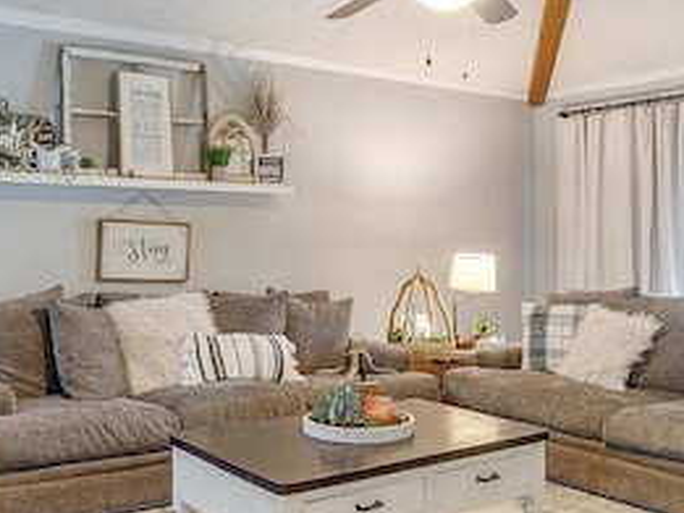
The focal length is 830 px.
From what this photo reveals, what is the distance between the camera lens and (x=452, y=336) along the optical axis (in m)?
5.68

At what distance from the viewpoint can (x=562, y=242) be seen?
6723 millimetres

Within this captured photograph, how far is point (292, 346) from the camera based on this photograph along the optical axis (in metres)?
4.81

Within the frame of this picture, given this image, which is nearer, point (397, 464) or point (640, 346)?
point (397, 464)

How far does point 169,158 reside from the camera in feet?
16.3

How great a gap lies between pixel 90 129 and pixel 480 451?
305 cm

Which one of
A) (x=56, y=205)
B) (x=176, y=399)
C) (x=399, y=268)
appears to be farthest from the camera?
(x=399, y=268)

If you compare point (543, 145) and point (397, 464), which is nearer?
point (397, 464)

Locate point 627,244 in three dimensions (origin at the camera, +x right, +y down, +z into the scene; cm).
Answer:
(211, -8, 623)

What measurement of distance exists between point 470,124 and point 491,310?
1504mm

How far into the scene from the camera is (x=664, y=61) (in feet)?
19.6

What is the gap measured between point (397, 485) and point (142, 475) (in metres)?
1.42

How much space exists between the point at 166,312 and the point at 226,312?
15.9 inches

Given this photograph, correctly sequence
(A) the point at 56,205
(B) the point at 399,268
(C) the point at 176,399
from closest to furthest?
(C) the point at 176,399 < (A) the point at 56,205 < (B) the point at 399,268

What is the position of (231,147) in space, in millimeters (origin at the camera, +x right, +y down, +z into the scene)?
(-695, -680, 5194)

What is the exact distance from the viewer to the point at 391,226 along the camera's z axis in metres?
6.17

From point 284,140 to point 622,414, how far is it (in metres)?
2.84

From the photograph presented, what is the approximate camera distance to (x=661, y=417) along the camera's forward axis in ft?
12.4

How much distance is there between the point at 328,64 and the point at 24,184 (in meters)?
2.26

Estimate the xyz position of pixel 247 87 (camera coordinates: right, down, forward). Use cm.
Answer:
(-62, -110, 542)

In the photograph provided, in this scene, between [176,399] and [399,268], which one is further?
[399,268]

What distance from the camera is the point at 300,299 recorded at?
5199 mm

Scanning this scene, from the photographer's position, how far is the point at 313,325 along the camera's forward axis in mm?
5060
